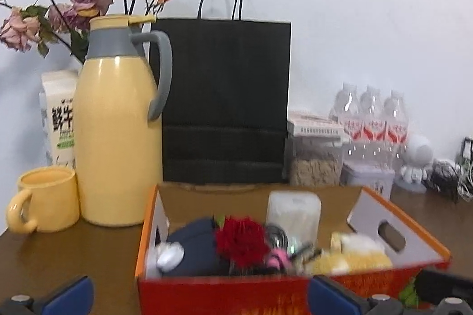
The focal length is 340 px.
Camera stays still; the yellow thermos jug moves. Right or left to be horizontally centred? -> Right
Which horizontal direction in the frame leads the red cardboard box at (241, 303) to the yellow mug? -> Left
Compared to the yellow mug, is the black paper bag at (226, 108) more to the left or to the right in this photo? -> Right
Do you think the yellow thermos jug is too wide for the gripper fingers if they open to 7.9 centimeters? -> Yes
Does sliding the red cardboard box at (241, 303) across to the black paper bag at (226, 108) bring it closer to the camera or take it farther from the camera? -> Farther
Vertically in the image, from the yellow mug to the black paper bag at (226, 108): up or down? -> Up
